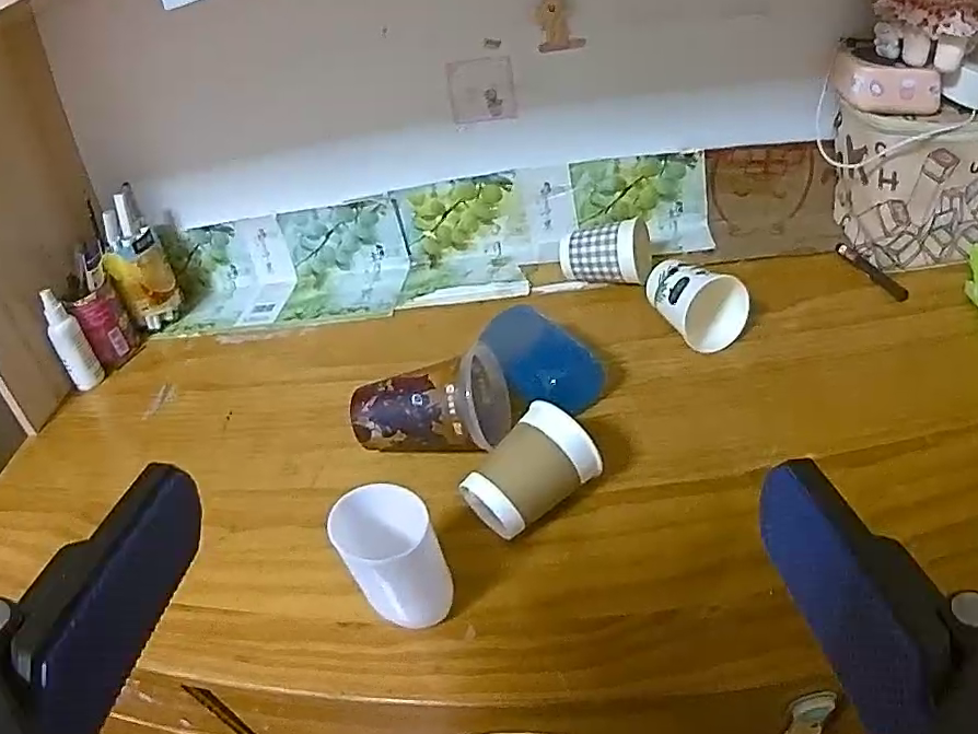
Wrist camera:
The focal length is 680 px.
(1) Give me the direct distance from the patterned cup at pixel (423, 404) to the brown cup at pixel (532, 466). (Unit: inches)
Solution: 4.1 inches
(2) Let's figure out how wide the brown cup at pixel (532, 466) is. (Unit: inches)
Solution: 2.4 inches
(3) Give me the range from the camera to the patterned cup at pixel (423, 404). (Unit: inches)
Solution: 19.8 inches
(4) How far off is the brown cup at pixel (532, 466) from whoever took this picture? (Unit: inches)
Solution: 17.3 inches
(5) Quick question, how long is the brown cup at pixel (532, 466)? (Unit: inches)
Solution: 3.7 inches
